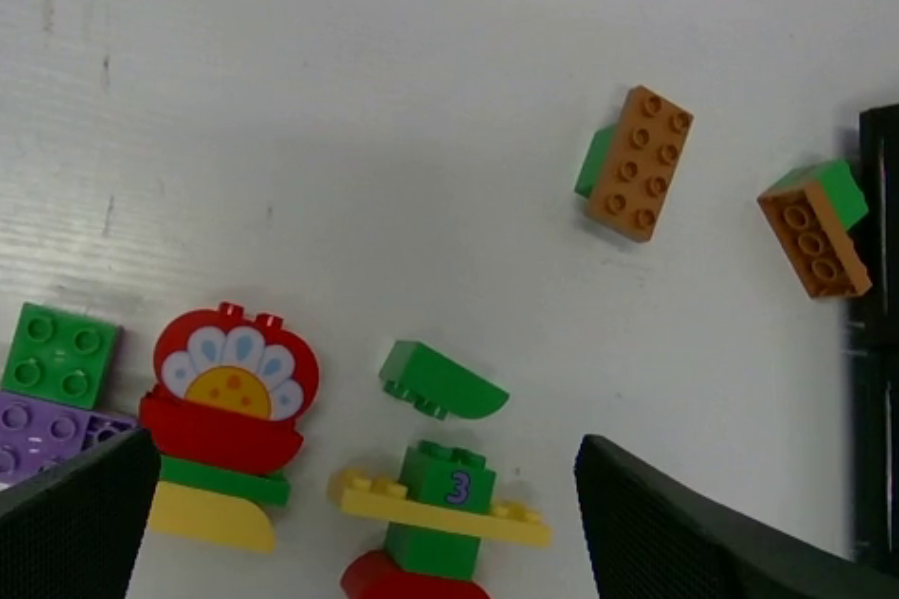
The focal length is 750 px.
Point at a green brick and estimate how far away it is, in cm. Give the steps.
Location: (59, 357)
Edge pixels: (11, 344), (106, 370)
Size in pixels = √((106 - 11)² + (370 - 344)²) = 98 px
Physical size ≈ 3.3 cm
Depth = focal length × physical size / size in pixels = 750 × 3.3 / 98 = 25.3 cm
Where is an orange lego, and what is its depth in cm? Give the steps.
Location: (628, 171)
Edge pixels: (609, 225), (656, 95)
Size in pixels = √((656 - 609)² + (225 - 95)²) = 138 px
Physical size ≈ 6.3 cm
Depth = focal length × physical size / size in pixels = 750 × 6.3 / 138 = 34.2 cm
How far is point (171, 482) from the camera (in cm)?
27.9
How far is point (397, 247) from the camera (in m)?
0.332
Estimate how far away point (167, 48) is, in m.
0.303
